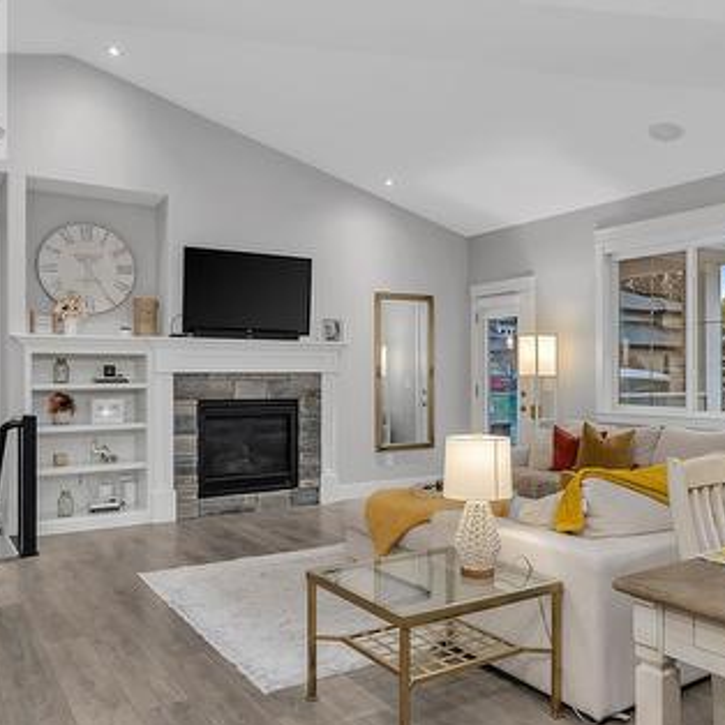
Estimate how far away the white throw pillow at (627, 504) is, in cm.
283.0
